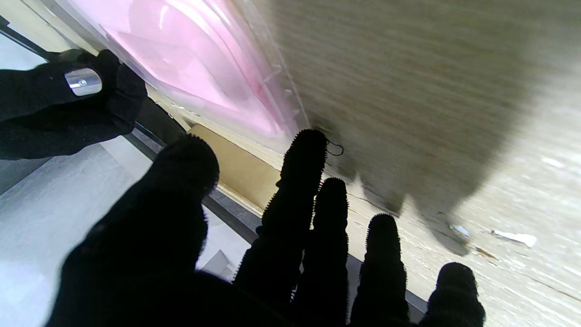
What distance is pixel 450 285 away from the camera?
0.11 metres

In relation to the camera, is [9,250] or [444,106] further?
[9,250]

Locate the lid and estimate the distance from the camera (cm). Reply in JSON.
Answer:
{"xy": [190, 58], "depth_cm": 12.9}

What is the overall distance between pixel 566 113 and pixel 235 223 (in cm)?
58.6

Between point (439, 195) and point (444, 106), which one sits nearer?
point (444, 106)

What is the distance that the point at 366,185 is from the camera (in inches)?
5.79

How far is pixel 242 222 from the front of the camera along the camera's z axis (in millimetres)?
582

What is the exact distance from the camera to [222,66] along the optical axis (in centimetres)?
11.9

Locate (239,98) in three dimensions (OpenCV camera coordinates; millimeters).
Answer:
(-33, -39, 143)

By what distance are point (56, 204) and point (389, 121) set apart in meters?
0.96

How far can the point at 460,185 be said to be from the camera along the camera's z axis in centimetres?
9.5

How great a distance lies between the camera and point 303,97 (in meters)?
0.11

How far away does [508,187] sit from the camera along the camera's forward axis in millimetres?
81

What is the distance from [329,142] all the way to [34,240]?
919mm

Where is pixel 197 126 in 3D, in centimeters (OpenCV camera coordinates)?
(-11.6, -4.6, 29.0)

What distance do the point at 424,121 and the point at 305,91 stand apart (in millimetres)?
46

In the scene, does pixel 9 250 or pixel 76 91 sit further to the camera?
pixel 9 250

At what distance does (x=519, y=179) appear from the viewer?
0.07 metres
